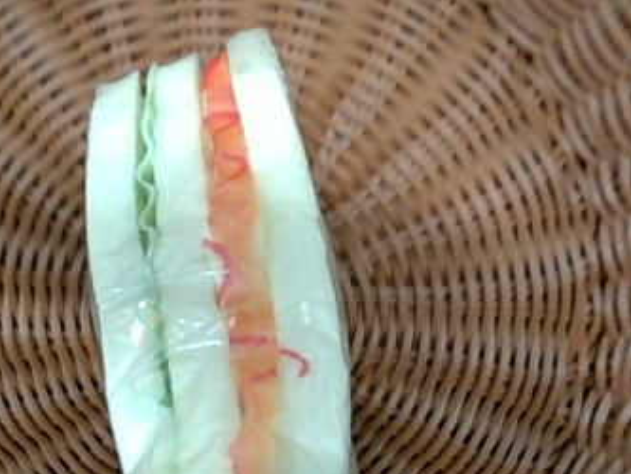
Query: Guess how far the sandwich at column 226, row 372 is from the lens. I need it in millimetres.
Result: About 137 mm
